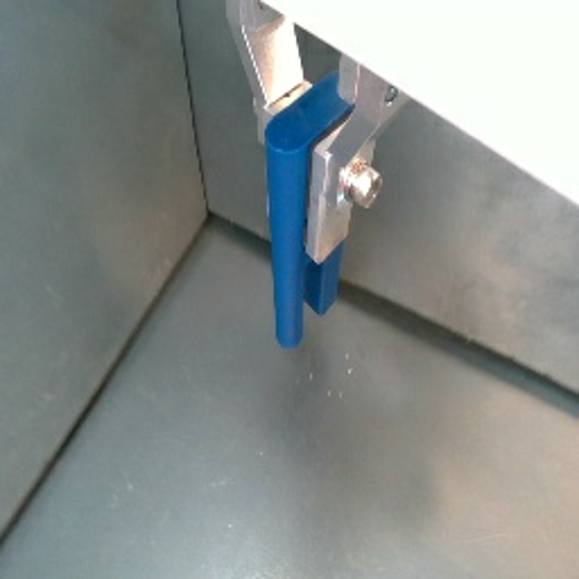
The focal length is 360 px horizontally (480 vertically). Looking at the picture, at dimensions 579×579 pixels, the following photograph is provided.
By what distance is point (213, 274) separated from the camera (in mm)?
255

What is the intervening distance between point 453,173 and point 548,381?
110 millimetres

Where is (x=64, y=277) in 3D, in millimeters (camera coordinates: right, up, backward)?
(-127, 6, -205)

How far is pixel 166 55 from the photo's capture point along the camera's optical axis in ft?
0.835

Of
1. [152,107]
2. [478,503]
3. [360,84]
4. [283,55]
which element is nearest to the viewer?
[360,84]

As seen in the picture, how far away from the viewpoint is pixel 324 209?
12.3 cm

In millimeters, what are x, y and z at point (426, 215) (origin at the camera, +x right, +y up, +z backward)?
(88, 35, -215)

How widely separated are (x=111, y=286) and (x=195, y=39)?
0.490 feet

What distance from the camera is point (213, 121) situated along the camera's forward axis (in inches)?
10.30

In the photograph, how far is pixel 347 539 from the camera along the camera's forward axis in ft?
0.588

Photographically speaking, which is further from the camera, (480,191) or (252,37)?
(480,191)

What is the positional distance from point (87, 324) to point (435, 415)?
210mm

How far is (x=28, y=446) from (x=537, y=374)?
0.292 m

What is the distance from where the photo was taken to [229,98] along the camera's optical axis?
25.6cm

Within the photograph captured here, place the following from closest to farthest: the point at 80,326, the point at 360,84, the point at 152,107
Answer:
the point at 360,84
the point at 80,326
the point at 152,107

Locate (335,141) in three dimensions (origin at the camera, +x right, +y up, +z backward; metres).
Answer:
(0.017, 0.037, -0.115)

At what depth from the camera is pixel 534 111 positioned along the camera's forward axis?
0.200ft

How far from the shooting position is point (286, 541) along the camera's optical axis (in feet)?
0.590

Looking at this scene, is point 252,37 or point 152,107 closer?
point 252,37

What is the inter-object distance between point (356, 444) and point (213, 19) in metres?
0.238

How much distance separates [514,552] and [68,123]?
11.85 inches

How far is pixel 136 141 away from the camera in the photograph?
237mm

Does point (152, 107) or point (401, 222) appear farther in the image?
point (152, 107)
